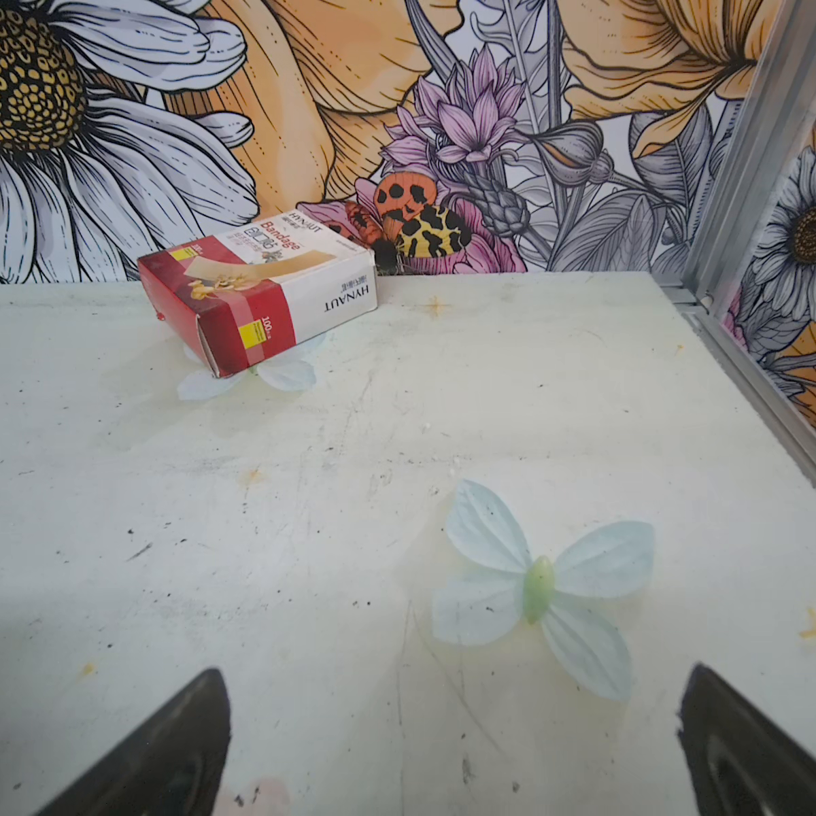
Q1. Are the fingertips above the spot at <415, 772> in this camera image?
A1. Yes

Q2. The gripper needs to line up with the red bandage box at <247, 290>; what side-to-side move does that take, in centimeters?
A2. Left by 13.2 centimeters

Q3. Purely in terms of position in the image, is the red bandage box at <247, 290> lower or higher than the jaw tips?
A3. Higher

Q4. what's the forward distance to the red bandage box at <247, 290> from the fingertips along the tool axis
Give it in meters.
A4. 0.244 meters

